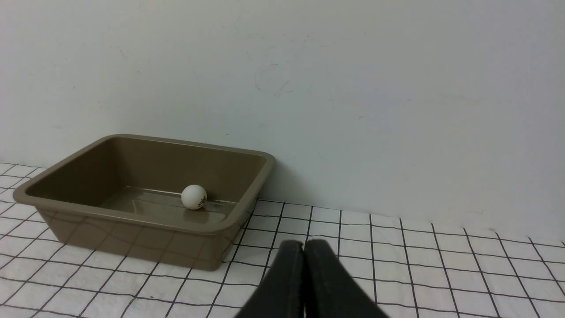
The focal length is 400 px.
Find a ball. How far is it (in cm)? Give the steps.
Pixel: (193, 197)
Edges: (181, 197), (206, 197)
Apparent span = 206 - 181 = 25 px
True span ~ 4.1 cm
Distance = focal length * true span / apparent span = 400 * 4.1 / 25 = 65.6 cm
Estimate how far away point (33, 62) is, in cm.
68.2
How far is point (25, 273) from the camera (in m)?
0.523
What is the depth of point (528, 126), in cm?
55.5
